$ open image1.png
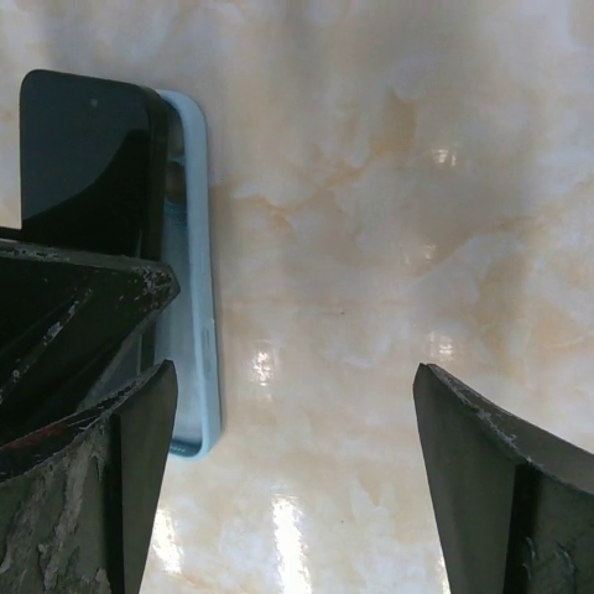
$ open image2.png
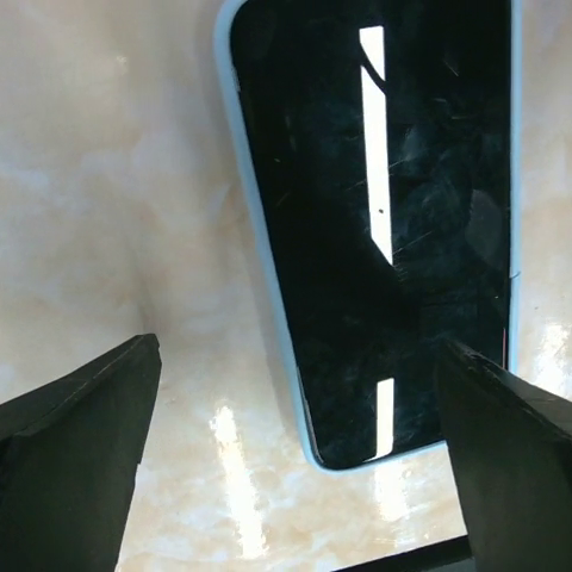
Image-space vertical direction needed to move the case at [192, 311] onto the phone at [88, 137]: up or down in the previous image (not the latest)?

up

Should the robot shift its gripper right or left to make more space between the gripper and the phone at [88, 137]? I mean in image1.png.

right

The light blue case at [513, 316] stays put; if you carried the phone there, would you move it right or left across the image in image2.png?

right

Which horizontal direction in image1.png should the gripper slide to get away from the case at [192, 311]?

right

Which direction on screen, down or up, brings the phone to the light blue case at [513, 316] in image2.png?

down

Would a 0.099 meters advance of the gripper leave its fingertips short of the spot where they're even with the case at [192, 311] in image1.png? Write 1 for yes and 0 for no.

0

